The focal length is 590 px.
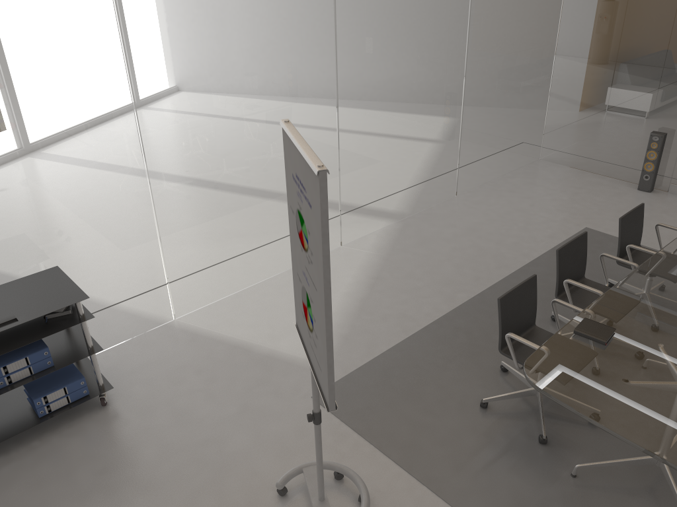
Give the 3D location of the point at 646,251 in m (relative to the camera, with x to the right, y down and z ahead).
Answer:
(2.32, -0.01, 4.40)

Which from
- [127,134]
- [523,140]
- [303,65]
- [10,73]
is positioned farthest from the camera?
[523,140]

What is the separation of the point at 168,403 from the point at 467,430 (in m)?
2.00

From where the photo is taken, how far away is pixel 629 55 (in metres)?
6.82

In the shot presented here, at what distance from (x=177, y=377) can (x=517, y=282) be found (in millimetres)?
3027

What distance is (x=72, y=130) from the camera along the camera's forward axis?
3825mm

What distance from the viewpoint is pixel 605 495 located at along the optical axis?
128 inches

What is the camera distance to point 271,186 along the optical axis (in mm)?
5106

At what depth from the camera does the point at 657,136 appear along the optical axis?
22.1 ft

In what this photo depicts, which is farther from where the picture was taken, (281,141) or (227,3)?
(281,141)

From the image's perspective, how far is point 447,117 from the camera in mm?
6440

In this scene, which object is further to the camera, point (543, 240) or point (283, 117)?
point (543, 240)

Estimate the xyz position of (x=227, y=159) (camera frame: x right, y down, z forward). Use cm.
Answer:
(-89, -76, 471)

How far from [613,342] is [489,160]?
171 inches

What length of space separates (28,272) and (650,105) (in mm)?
6680

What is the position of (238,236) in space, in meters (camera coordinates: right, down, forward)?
(-0.86, -0.15, 5.04)

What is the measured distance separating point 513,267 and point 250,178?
258 cm

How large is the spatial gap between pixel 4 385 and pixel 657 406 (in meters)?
3.59

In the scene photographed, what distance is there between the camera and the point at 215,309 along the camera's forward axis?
5006 mm

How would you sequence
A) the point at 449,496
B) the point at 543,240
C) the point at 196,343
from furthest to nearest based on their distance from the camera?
1. the point at 543,240
2. the point at 196,343
3. the point at 449,496

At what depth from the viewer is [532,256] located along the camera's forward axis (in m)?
5.70

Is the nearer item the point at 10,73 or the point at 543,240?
the point at 10,73

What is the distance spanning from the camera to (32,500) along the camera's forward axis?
3328 mm
